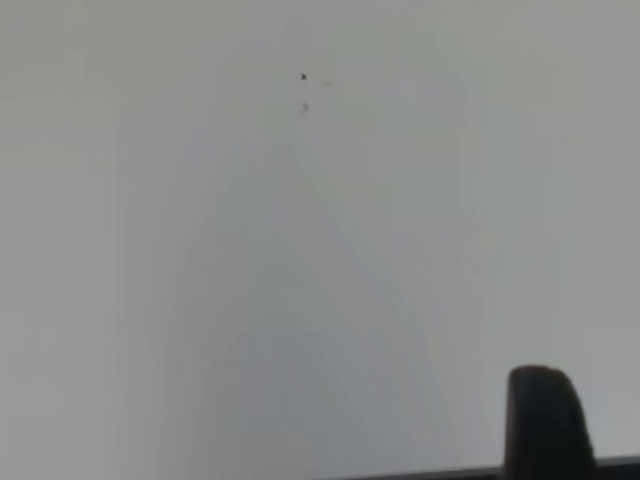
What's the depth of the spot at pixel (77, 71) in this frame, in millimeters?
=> 608
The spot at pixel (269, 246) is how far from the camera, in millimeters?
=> 542
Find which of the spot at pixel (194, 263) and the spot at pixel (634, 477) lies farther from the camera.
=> spot at pixel (634, 477)
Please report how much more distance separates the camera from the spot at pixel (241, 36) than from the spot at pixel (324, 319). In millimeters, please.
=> 85
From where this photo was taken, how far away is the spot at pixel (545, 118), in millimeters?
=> 557
